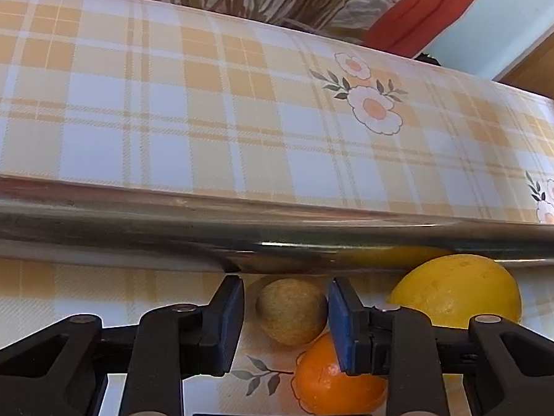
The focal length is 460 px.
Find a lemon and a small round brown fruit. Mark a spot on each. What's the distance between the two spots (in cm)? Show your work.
Lemon: pixel (454, 288), depth ≈ 16.4 cm
Small round brown fruit: pixel (290, 307), depth ≈ 15.9 cm
Difference across the image ≈ 6.3 cm
Depth difference = 16.4 - 15.9 = 0.5 cm
Total distance = √(difference across the image² + depth difference²) = √(6.3² + 0.5²) = 6.3 cm
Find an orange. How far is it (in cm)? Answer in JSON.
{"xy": [324, 391], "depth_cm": 14.1}
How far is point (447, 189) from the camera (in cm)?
27.0
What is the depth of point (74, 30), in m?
0.205
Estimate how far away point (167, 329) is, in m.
0.092
